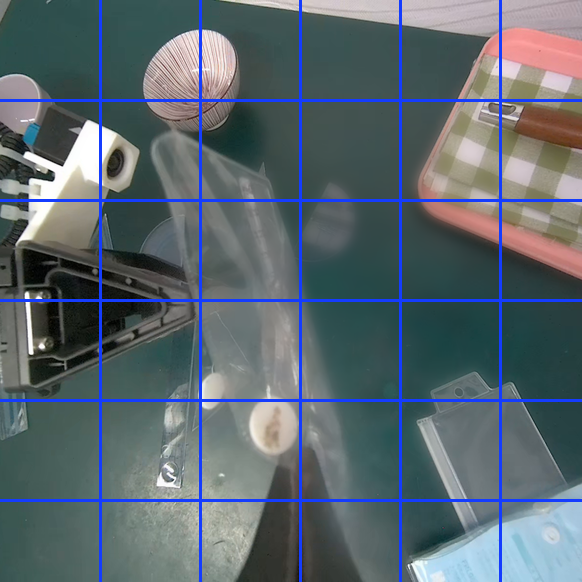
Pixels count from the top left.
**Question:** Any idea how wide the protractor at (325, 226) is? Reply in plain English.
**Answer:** Approximately 4.9 cm.

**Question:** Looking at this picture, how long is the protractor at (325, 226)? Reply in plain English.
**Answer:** Somewhere around 8.0 cm.

